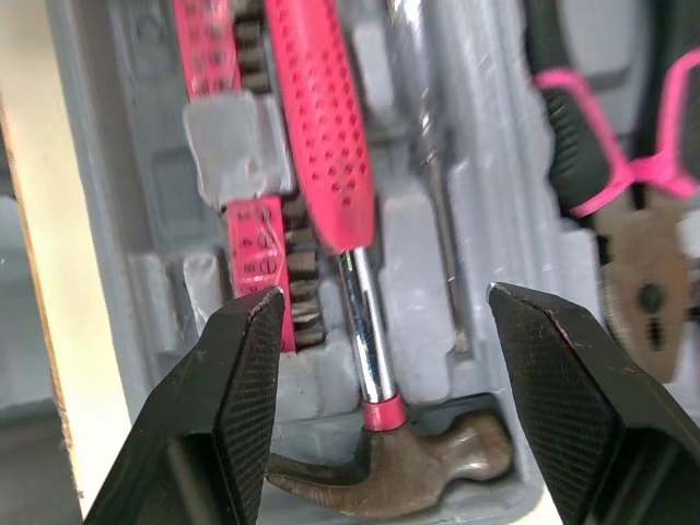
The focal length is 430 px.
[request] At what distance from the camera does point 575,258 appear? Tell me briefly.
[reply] 129 mm.
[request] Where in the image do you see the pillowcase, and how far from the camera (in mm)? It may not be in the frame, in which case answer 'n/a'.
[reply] n/a
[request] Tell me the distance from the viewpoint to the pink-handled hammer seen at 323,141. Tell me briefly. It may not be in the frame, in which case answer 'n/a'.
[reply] The camera is 126 mm from the pink-handled hammer seen at 323,141.
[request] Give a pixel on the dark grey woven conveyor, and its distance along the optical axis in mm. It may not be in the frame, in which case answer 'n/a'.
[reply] n/a
